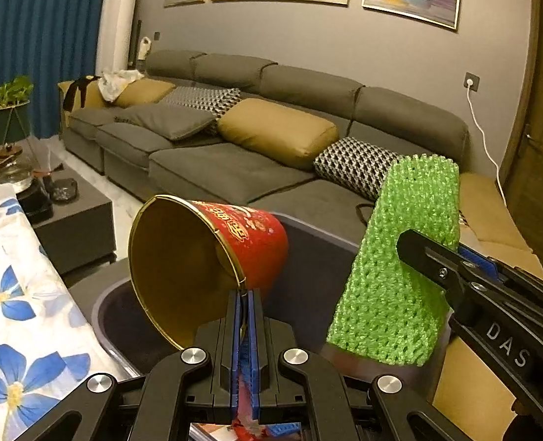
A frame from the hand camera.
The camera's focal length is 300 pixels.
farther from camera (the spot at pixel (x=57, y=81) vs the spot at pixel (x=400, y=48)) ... The spot at pixel (x=57, y=81)
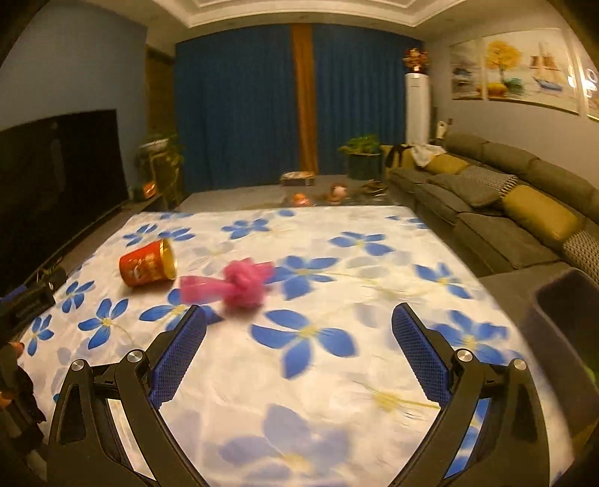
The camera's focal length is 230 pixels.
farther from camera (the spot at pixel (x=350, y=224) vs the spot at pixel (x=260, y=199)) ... The spot at pixel (x=260, y=199)
